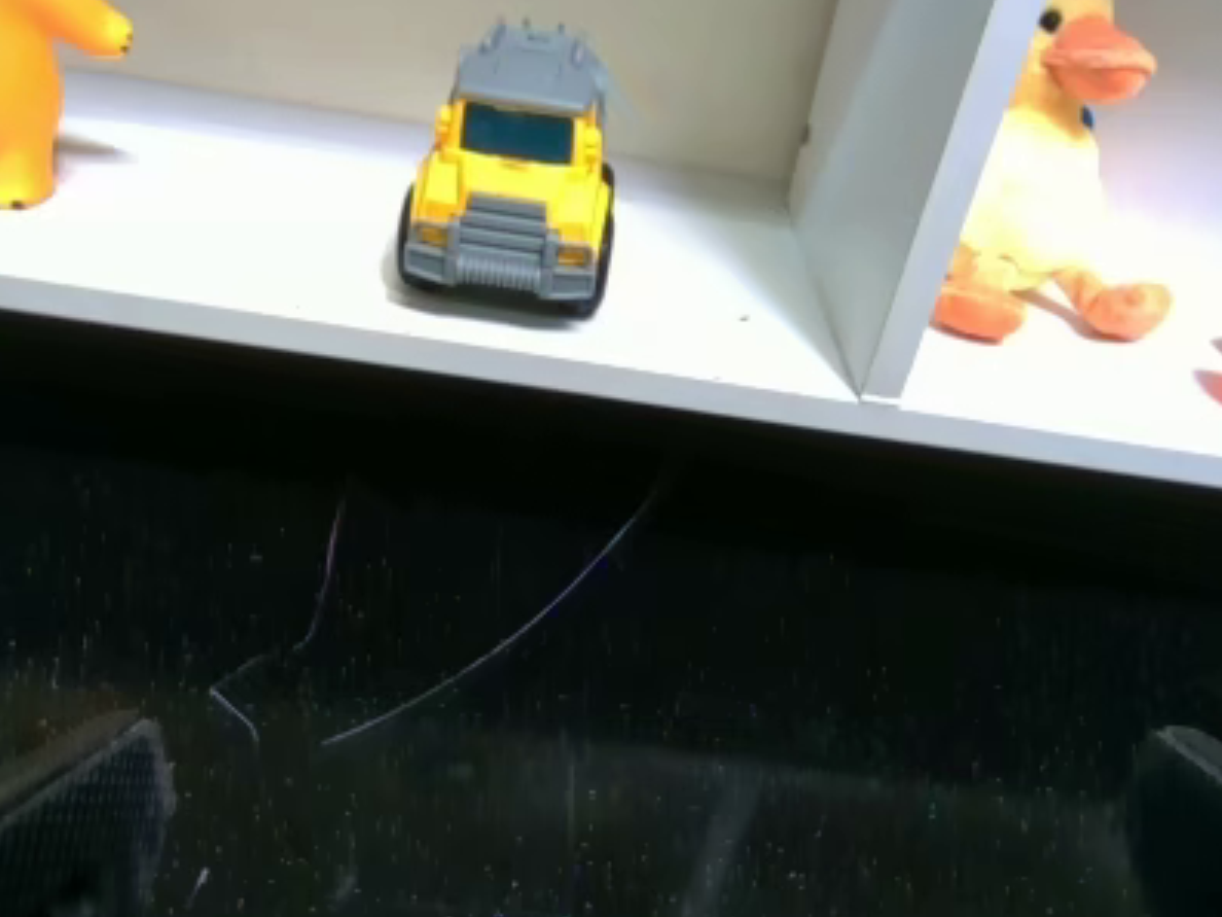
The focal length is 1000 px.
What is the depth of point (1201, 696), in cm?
35.9
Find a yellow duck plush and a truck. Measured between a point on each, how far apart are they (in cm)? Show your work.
Yellow duck plush: pixel (1035, 223), depth ≈ 34.4 cm
Truck: pixel (507, 205), depth ≈ 27.9 cm
Gap in the image plane ≈ 17.7 cm
Depth gap = 34.4 − 27.9 = 6.5 cm
Total distance = √(gap in the image plane² + depth gap²) = √(17.7² + 6.5²) = 18.9 cm
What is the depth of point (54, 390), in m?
0.40
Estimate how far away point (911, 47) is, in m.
0.29
